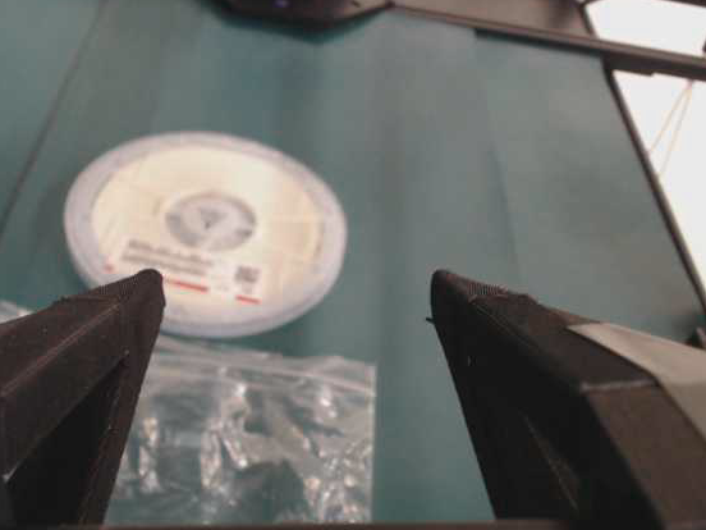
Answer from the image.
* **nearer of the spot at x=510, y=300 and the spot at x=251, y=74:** spot at x=510, y=300
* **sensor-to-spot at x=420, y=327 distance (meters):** 0.436
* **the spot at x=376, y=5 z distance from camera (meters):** 0.658
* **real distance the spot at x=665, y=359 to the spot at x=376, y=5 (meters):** 0.605
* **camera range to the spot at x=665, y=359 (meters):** 0.095
